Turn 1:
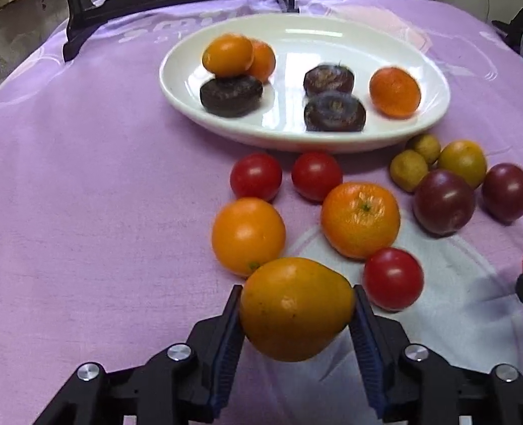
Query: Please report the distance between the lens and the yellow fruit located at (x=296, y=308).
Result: 89 mm
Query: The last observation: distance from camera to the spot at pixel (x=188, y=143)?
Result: 221 mm
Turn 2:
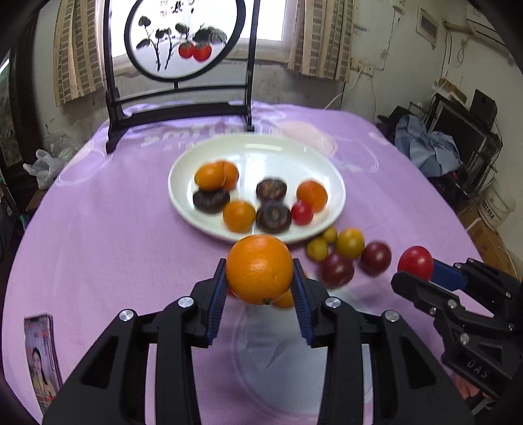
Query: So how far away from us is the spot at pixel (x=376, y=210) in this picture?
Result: 294 mm
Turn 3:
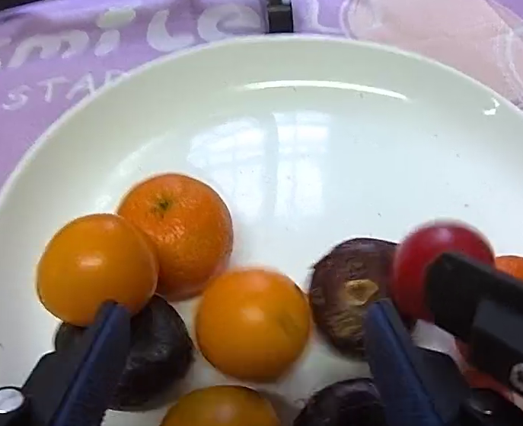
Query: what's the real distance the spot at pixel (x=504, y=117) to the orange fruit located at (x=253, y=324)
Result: 165 mm
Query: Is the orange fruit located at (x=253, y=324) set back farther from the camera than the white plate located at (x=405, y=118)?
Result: no
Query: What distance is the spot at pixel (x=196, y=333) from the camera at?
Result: 139 mm
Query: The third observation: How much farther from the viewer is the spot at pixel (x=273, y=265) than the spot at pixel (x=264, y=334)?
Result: 58 mm
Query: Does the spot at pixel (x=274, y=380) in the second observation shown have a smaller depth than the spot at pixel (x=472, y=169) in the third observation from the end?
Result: yes
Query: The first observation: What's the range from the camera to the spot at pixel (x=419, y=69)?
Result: 256 mm
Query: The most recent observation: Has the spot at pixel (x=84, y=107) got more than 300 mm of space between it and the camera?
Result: no
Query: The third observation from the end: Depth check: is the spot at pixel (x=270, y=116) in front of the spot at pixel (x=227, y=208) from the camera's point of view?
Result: no
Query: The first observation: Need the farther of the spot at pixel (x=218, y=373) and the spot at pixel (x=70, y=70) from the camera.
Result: the spot at pixel (x=70, y=70)
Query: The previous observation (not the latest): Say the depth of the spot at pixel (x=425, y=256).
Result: 100 mm
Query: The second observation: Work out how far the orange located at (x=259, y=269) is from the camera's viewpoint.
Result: 94 mm
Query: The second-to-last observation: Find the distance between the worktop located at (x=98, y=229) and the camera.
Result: 218 mm
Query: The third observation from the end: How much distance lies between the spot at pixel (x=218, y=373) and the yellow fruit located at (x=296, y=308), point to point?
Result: 30 mm
